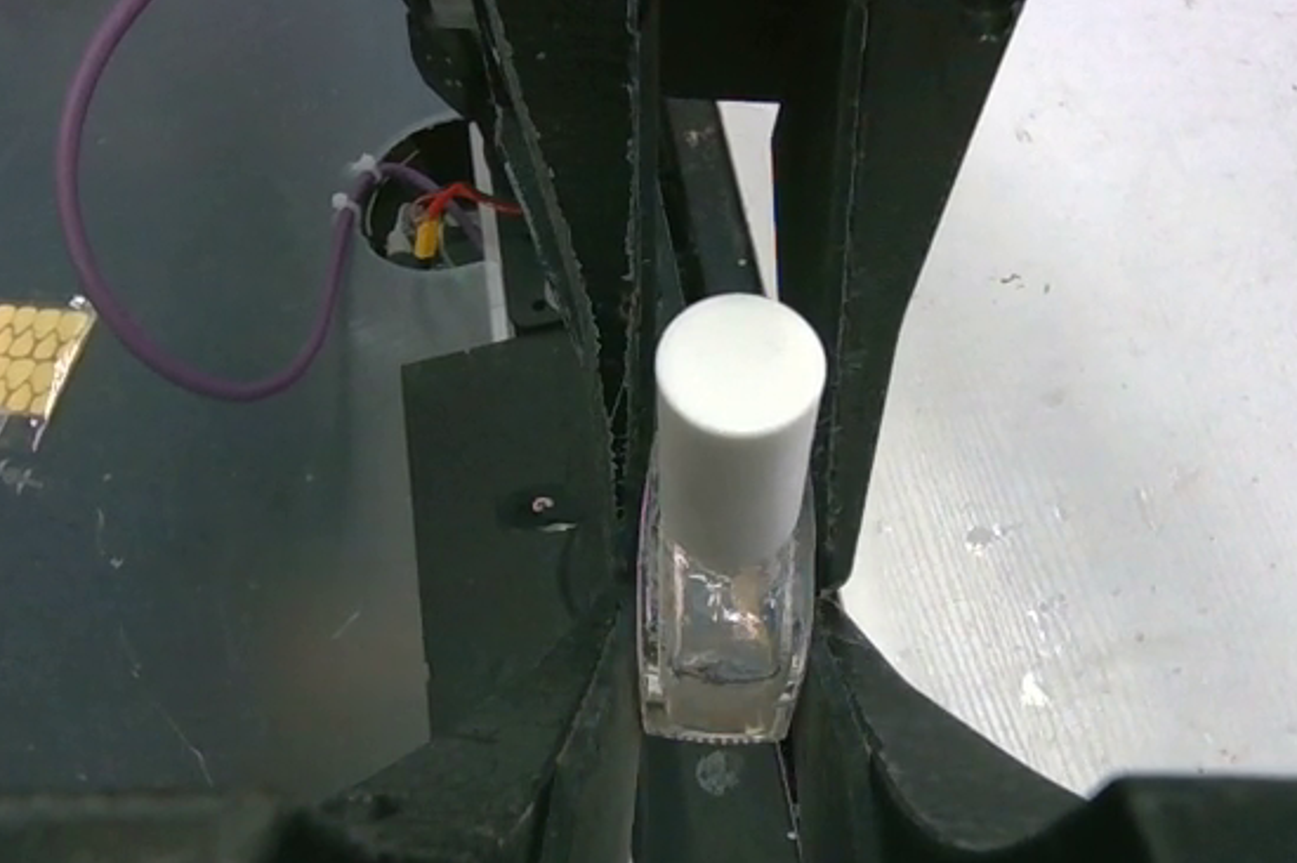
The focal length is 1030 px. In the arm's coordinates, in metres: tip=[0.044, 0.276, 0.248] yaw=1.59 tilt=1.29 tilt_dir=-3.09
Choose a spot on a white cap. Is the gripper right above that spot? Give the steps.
White cap: at (741, 366)
Going straight down, the gripper lands at: (717, 609)
Offset right in the picture: about 0.011 m
Offset up in the picture: about 0.003 m
Picture right, in the arm's axes = (cos(yaw), sin(yaw)) = (cos(1.59), sin(1.59)) = (-0.019, 1.000)
Picture up, in the arm's axes = (-sin(yaw), cos(yaw)) = (-1.000, -0.019)
Move = offset right * picture right + offset up * picture up = 0.011 * (-0.019, 1.000) + 0.003 * (-1.000, -0.019) = (-0.003, 0.011) m
Target = tip + move = (0.044, 0.276) + (-0.003, 0.011) = (0.041, 0.287) m
Distance to move = sqrt((-0.003)^2 + 0.011^2) = 0.011 m
Lined up (within 0.02 m)? 0.011 < 0.02, so yes
